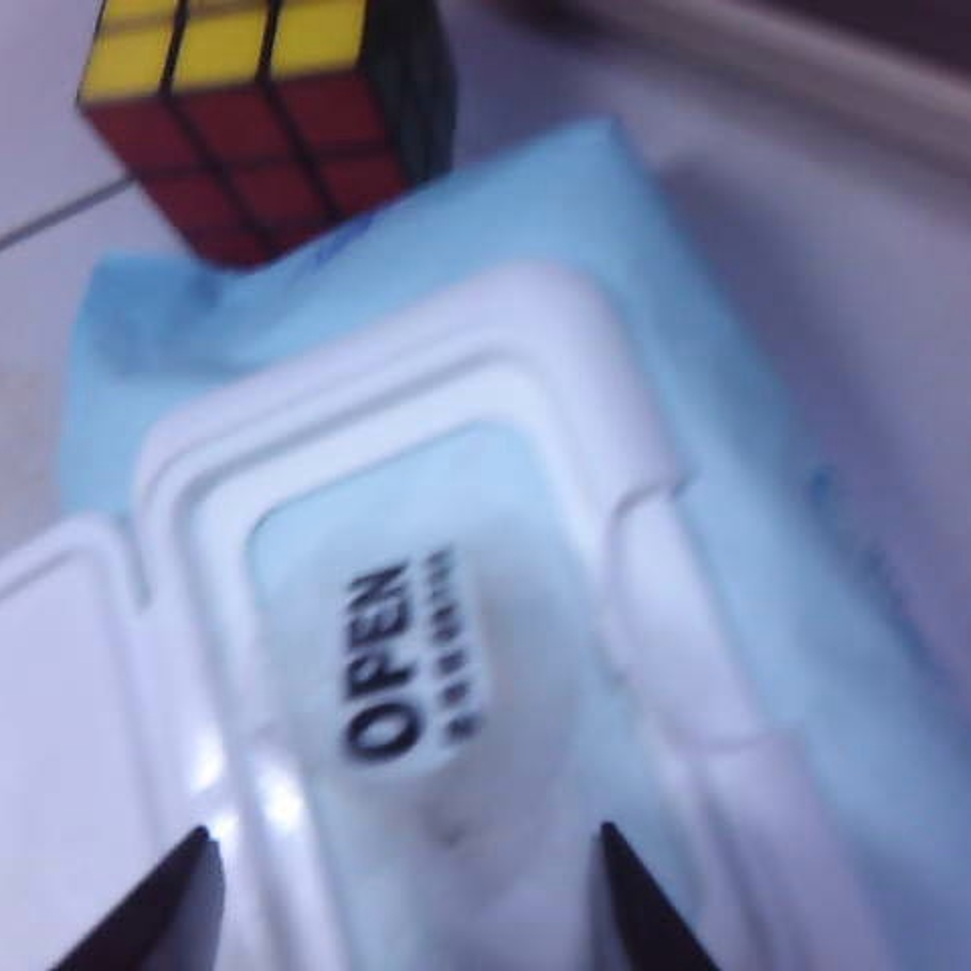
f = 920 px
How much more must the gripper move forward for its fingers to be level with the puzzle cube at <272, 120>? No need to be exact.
around 12 cm
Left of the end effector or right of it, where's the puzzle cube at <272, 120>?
left
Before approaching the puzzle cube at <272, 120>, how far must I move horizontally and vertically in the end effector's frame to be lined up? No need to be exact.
4 cm left, 5 cm up
